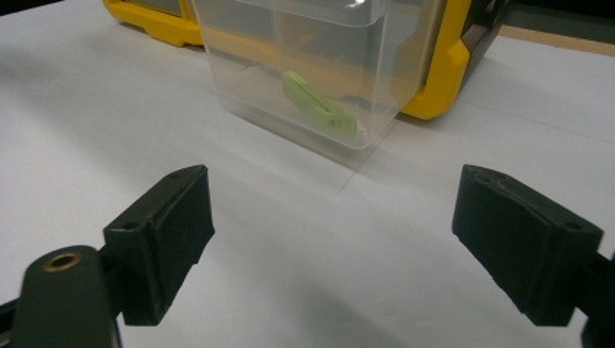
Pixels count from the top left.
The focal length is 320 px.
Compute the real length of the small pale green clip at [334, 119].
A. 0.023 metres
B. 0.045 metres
B. 0.045 metres
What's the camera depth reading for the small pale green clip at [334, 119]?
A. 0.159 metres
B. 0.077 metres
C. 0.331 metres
A. 0.159 metres
